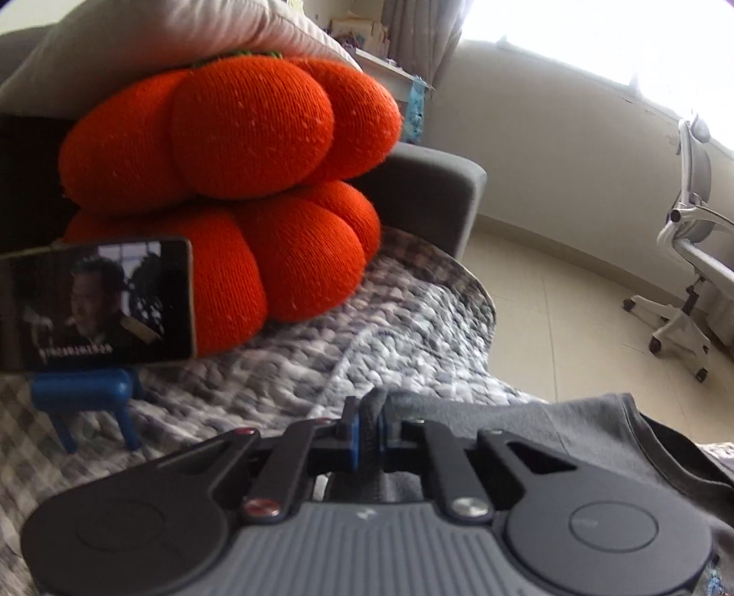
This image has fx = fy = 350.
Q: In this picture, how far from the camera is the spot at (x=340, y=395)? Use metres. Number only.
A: 0.25
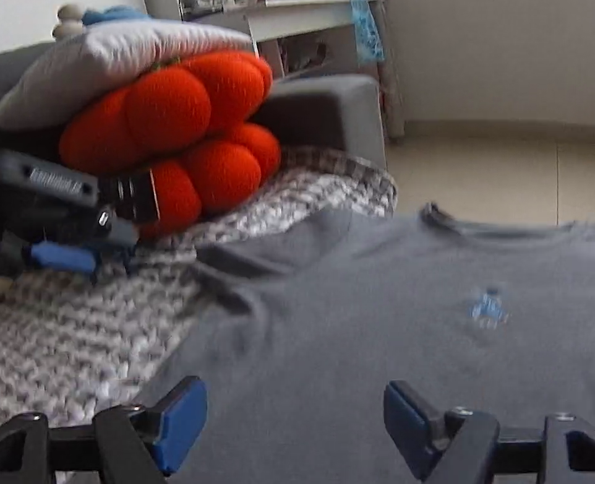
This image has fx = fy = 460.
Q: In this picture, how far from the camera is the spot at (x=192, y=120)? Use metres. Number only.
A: 0.62
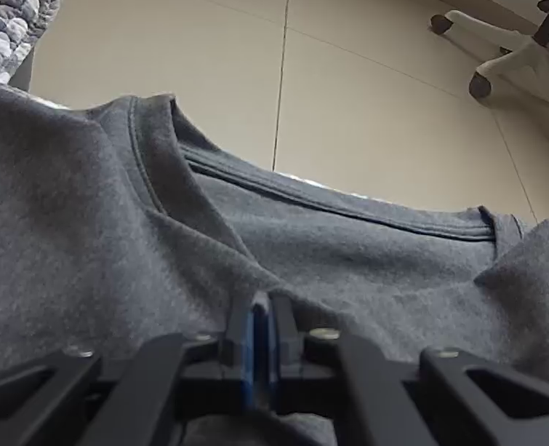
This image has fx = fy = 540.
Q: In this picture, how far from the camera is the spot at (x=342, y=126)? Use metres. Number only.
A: 1.05
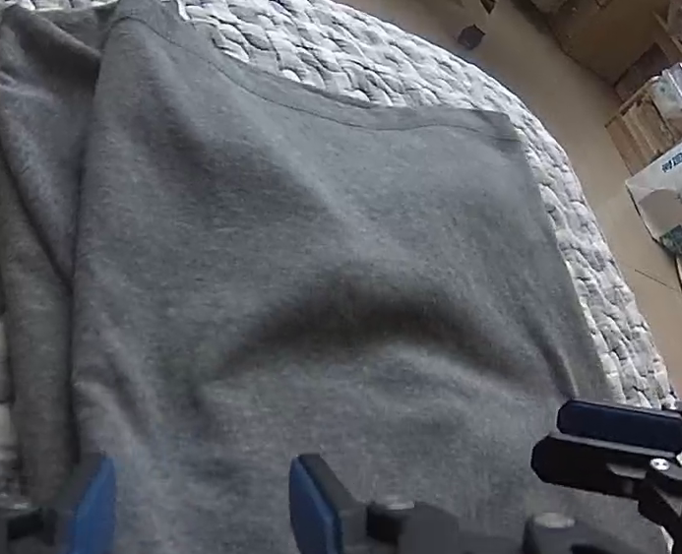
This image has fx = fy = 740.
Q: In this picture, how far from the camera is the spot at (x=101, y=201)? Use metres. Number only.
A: 0.22
